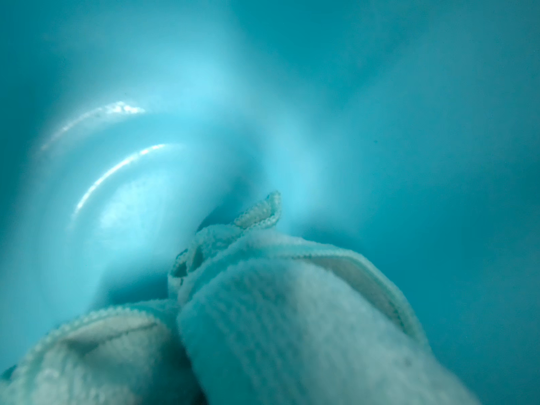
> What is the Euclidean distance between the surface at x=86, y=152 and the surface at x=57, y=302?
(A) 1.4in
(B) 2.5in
(B)
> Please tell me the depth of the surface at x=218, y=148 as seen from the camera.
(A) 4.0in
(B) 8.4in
(A)
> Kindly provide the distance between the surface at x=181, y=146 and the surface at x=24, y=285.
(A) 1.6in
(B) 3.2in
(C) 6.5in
(B)
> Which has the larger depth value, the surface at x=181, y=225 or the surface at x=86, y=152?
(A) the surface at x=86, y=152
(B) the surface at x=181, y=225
(B)
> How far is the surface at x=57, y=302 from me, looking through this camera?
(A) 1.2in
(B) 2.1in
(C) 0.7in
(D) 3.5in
(D)
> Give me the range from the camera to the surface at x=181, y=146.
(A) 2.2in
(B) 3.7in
(B)
